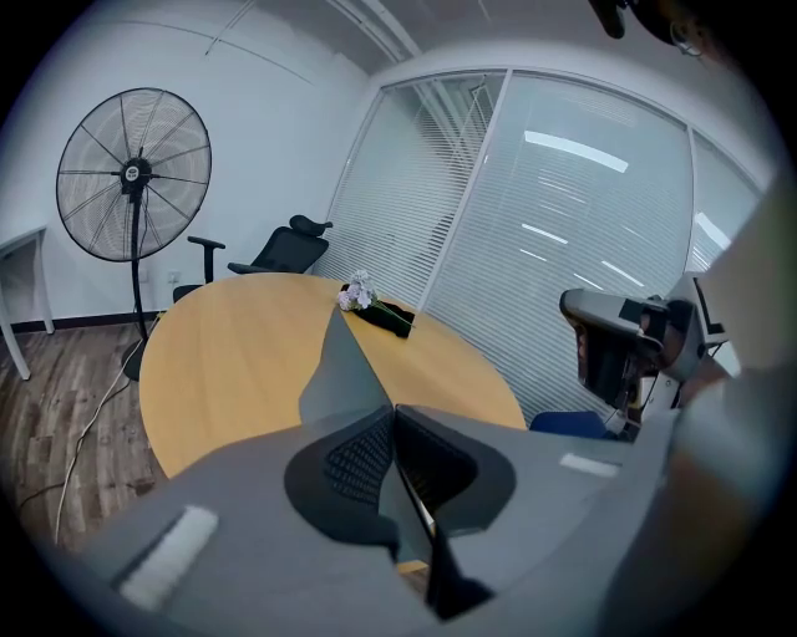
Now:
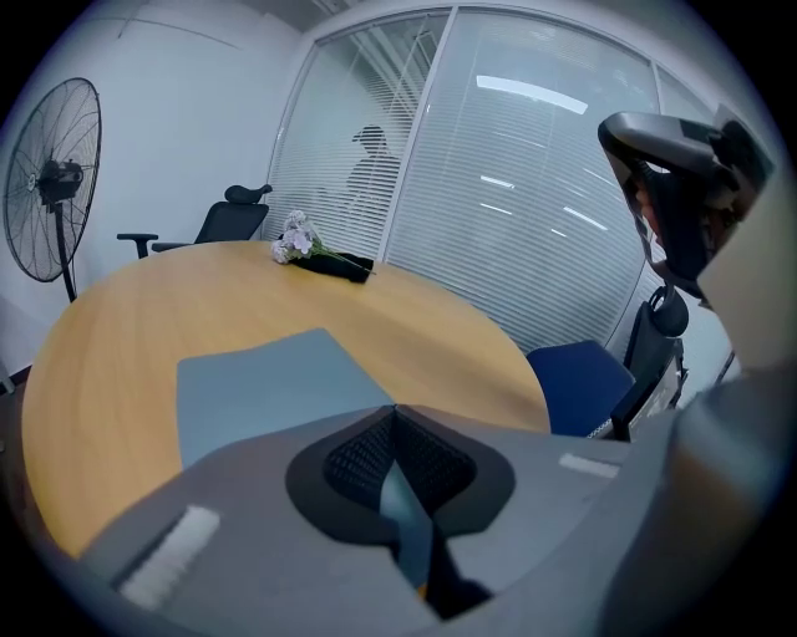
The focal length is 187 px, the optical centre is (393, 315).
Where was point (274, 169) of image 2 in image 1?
[336, 203]
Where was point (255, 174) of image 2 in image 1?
[317, 203]
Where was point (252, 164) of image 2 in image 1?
[314, 193]
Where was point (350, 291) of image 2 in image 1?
[395, 344]
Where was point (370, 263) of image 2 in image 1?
[413, 316]
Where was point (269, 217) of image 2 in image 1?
[328, 251]
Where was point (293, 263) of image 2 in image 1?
[353, 311]
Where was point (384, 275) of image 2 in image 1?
[422, 329]
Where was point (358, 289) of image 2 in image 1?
[401, 343]
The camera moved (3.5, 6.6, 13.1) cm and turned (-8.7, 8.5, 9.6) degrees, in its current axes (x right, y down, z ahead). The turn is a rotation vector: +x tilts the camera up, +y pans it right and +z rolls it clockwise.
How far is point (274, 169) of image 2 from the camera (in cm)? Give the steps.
Same point in image 1: (336, 203)
Lens distortion: too large to triangulate
Depth by eye ≈ 102.6 cm
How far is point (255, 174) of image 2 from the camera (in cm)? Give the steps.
Same point in image 1: (317, 203)
Lens distortion: too large to triangulate
Depth by eye ≈ 98.7 cm
